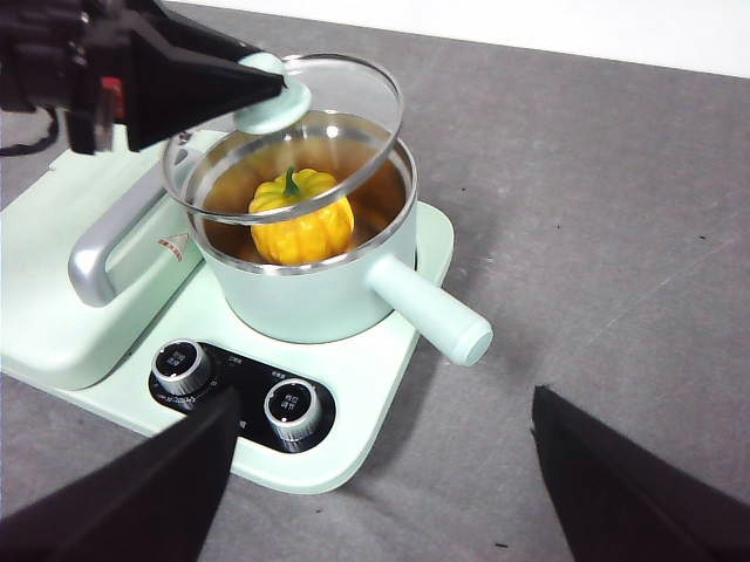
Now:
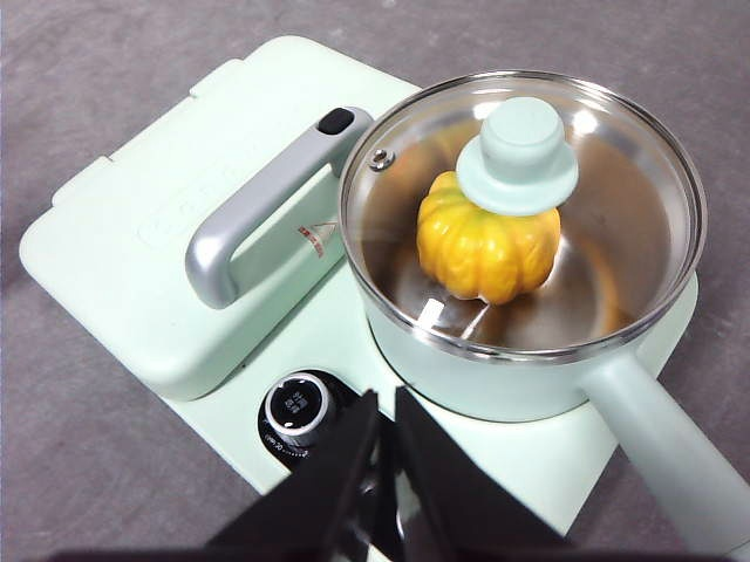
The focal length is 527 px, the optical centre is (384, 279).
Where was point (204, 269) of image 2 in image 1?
[85, 275]
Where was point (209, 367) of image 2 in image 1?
[100, 352]
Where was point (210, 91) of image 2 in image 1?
[64, 164]
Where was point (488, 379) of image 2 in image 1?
[305, 293]
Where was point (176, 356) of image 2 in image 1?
[71, 347]
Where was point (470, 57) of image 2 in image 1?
hidden
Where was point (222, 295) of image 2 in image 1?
[102, 295]
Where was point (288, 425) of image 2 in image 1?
[173, 376]
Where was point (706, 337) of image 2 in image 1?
[477, 271]
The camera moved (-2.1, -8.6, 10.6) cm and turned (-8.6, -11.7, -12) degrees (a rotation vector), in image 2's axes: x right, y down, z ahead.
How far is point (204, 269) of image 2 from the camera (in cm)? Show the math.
Same point in image 1: (85, 275)
Lens distortion: small
Corrected for the turn = (85, 275) rotated by (8.6, 11.7, 12) degrees = (224, 152)
Shift in y = 152 − 269 = -117 px
Pixels from centre = 152 − 279 = -127 px
Depth = (focal length × move down − pixels from centre × move ahead) / shift = (527 × (-8.6) − (-127) × 10.6) / (-117) = (-4532.2 − (-1346.2)) / (-117) = -3186 / (-117) = 27.2 cm
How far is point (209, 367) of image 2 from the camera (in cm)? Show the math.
Same point in image 1: (100, 352)
Lens distortion: small
Corrected for the turn = (100, 352) rotated by (8.6, 11.7, 12) degrees = (226, 225)
Shift in y = 225 − 367 = -142 px
Pixels from centre = 225 − 279 = -54 px
Depth = (focal length × move down − pixels from centre × move ahead) / shift = (527 × (-8.6) − (-54) × 10.6) / (-142) = (-4532.2 − (-572.4)) / (-142) = -3959.8 / (-142) = 27.9 cm
